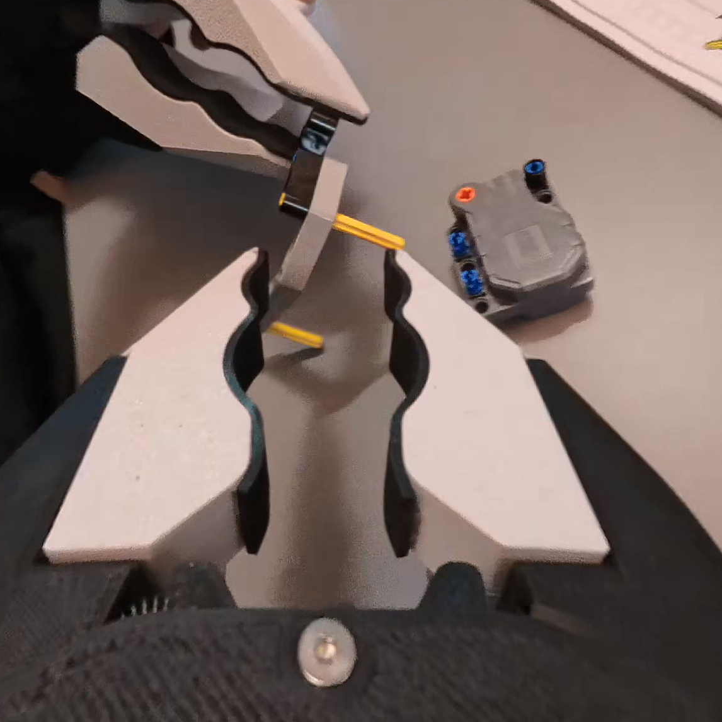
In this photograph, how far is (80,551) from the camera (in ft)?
0.21

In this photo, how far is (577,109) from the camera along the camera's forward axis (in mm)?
200

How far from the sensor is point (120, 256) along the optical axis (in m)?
0.28

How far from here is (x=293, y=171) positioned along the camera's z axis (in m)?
0.14

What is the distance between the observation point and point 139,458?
7.4cm

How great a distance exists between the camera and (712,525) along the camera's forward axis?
14.6 cm

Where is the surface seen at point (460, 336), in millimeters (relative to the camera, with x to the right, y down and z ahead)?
(19, -6, 100)

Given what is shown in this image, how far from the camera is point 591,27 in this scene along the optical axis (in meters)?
0.21

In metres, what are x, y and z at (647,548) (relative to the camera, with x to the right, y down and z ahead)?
(0.035, 0.022, 0.069)

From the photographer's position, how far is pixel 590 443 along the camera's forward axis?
8.1 cm

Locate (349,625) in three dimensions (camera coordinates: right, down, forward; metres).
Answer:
(-0.002, 0.026, 0.056)

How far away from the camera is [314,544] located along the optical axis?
0.603 feet
